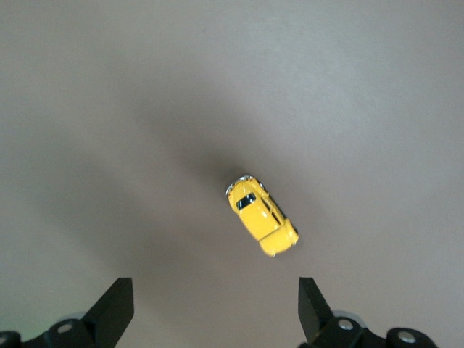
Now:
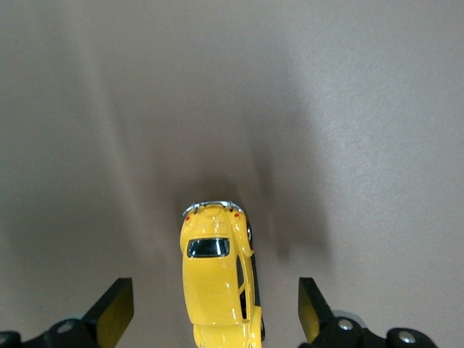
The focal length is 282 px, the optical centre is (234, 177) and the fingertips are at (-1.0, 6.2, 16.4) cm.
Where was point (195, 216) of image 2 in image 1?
[232, 191]
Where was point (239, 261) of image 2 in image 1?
[263, 200]
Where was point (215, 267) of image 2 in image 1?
[253, 208]
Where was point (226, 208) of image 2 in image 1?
[244, 180]
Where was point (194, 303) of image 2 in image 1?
[253, 230]
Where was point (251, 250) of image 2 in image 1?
[267, 193]
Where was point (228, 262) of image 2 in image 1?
[258, 203]
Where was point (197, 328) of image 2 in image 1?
[261, 241]
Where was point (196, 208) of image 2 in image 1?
[230, 188]
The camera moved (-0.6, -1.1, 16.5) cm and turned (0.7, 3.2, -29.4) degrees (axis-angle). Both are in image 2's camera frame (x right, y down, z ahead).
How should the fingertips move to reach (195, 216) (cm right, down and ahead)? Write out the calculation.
Match in image 1: (232, 191)
Lens distortion: small
With the camera's turn undone = (232, 191) rotated by (-0.7, -3.2, 29.4) degrees = (209, 188)
Shift in y = 188 - 216 = -28 px
Pixels from centre = 188 - 177 = 11 px
Depth = (focal length · move down - pixels from centre · move ahead) / shift = (282 · (-1.1) - 11 · 16.5) / (-28) = (-310.2 - 181.5) / (-28) = -491.7 / (-28) = 17.6 cm
Right of the camera = (x - centre x) · depth / focal length = (195 - 234) · 17.6 / 282 = -2.4 cm
Down from the camera = (y - centre y) · depth / focal length = (216 - 177) · 17.6 / 282 = 2.4 cm
Offset = (right, down, depth) - fingertips = (-2.4, 2.4, 17.6) - (-1.0, 6.2, 16.4) = (-1.4, -3.8, 1.2) cm
Between the fingers? no
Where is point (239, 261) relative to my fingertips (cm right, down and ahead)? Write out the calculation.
Match in image 1: (263, 200)
Lens distortion: small
With the camera's turn undone = (263, 200) rotated by (-0.7, -3.2, 29.4) degrees = (232, 211)
Shift in y = 211 - 261 = -50 px
Pixels from centre = 211 - 177 = 34 px
Depth = (focal length · move down - pixels from centre · move ahead) / shift = (282 · (-1.1) - 34 · 16.5) / (-50) = (-310.2 - 561) / (-50) = -871.2 / (-50) = 17.4 cm
Right of the camera = (x - centre x) · depth / focal length = (239 - 234) · 17.4 / 282 = 0.3 cm
Down from the camera = (y - centre y) · depth / focal length = (261 - 177) · 17.4 / 282 = 5.2 cm
Offset = (right, down, depth) - fingertips = (0.3, 5.2, 17.4) - (-1.0, 6.2, 16.4) = (1.3, -1.0, 1.0) cm
Between the fingers? maybe
